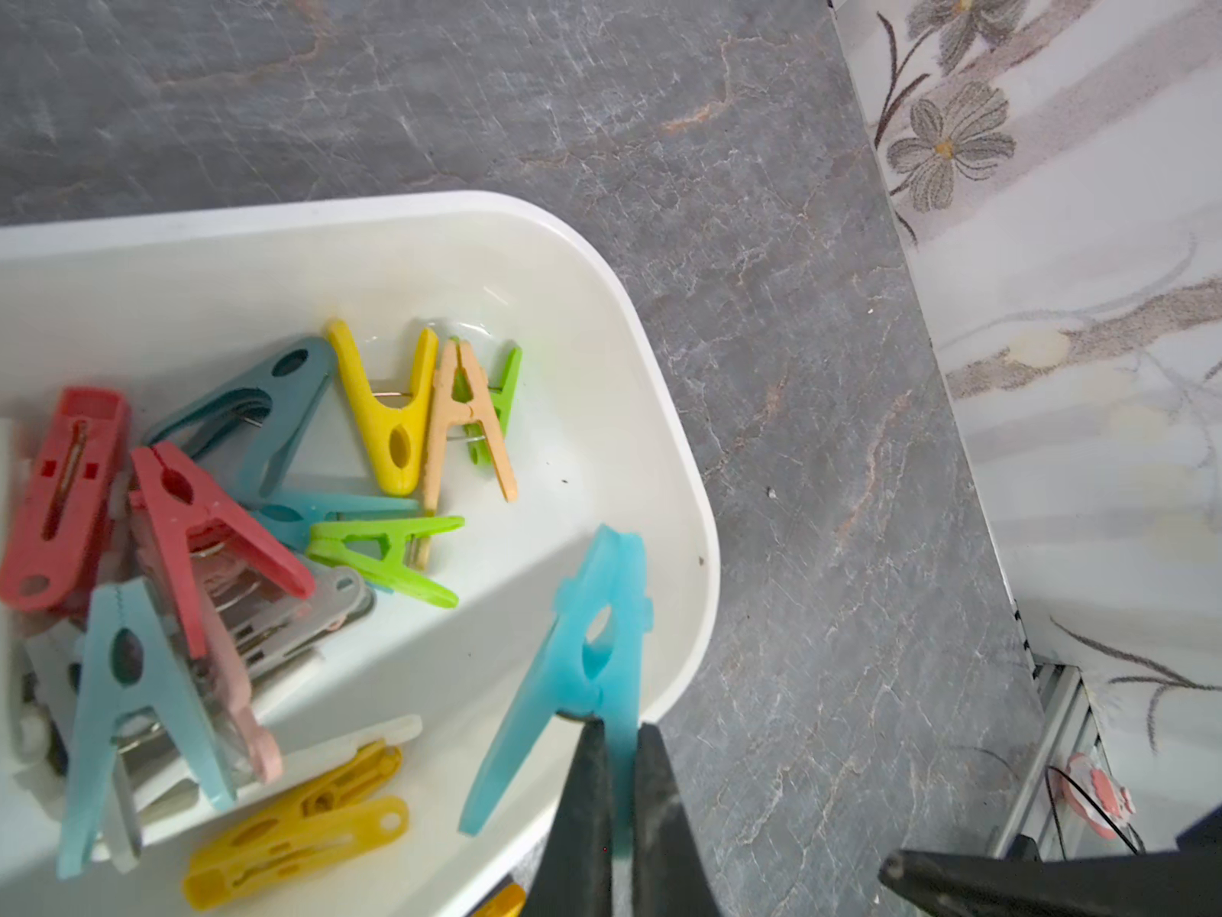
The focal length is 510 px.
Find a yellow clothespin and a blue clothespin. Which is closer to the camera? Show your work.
Yellow clothespin: at (323, 826), depth ≈ 14.1 cm
Blue clothespin: at (583, 679), depth ≈ 8.3 cm
Compare the depths: 8.3 < 14.1
Answer: blue clothespin
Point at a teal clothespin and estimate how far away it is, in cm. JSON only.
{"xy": [272, 396], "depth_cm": 15.4}
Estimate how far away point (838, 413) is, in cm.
36.5
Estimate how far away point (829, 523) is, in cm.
33.8
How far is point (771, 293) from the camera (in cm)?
34.2
